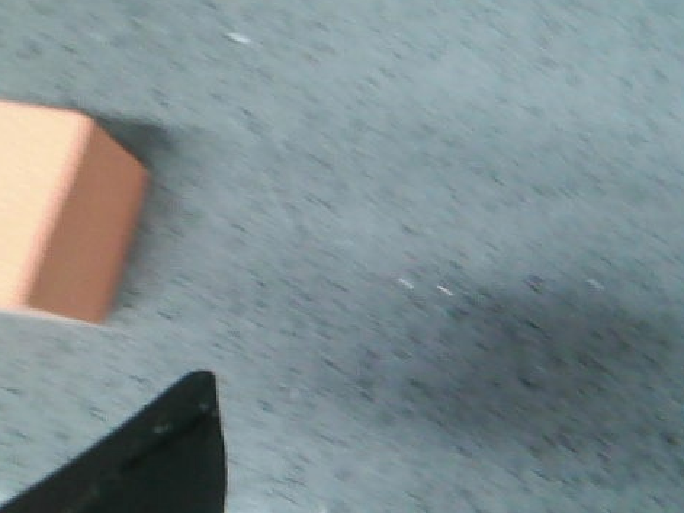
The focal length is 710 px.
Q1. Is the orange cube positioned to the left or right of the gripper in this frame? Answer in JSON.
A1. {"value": "left"}

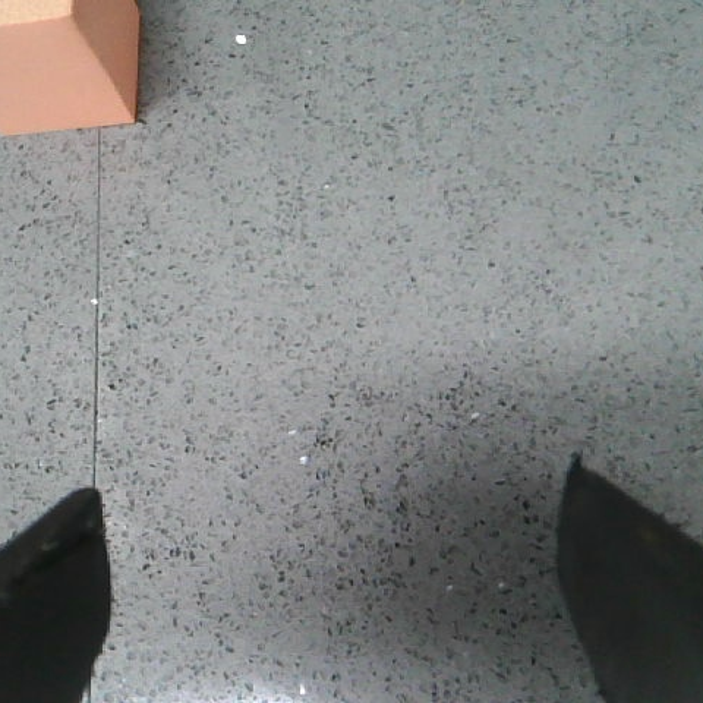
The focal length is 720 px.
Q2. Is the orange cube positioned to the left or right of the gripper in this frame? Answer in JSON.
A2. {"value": "left"}

